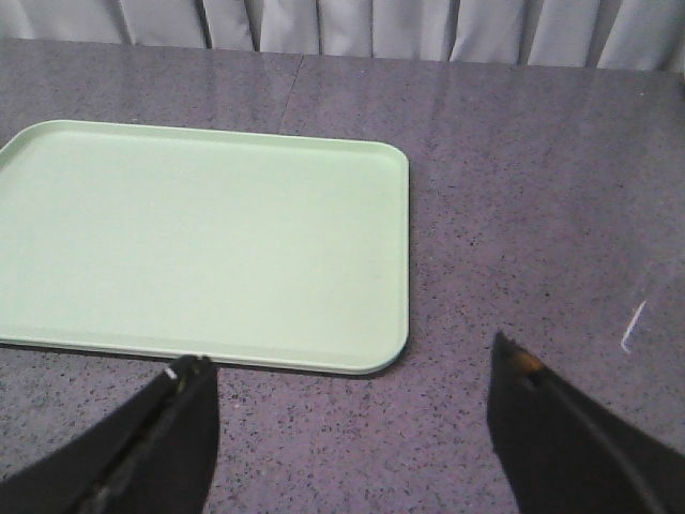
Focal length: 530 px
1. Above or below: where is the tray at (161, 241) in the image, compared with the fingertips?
The tray at (161, 241) appears above the fingertips in the image.
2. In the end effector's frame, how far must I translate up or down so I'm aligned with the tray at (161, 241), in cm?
Move the gripper 7 cm down.
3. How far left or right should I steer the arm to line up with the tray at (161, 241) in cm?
Just about 14 cm left.
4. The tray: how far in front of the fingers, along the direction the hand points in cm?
About 29 cm.
